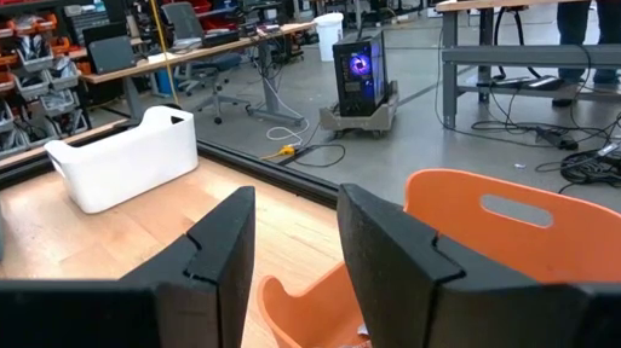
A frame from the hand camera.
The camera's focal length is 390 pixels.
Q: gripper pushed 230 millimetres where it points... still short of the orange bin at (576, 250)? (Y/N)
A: N.
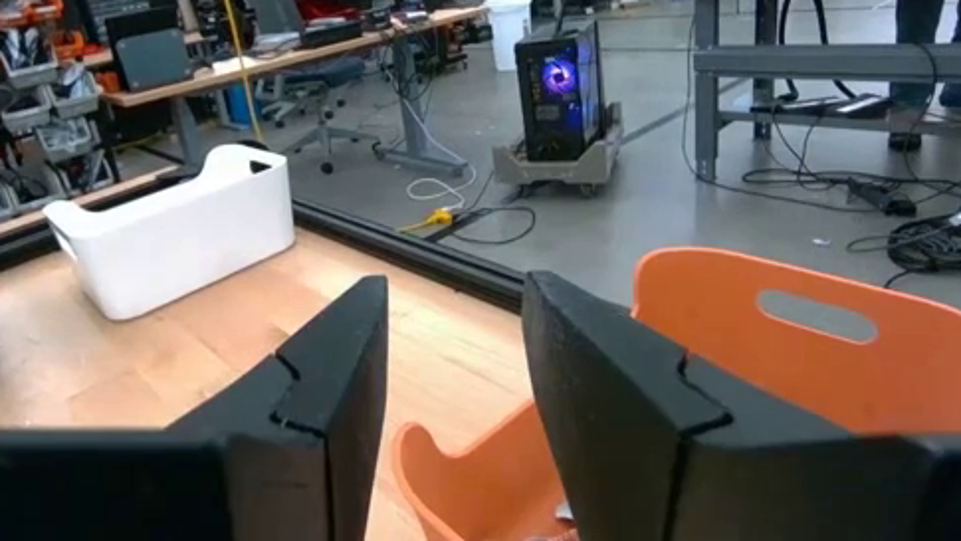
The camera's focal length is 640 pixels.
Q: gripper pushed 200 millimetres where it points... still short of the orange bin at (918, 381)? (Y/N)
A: N.
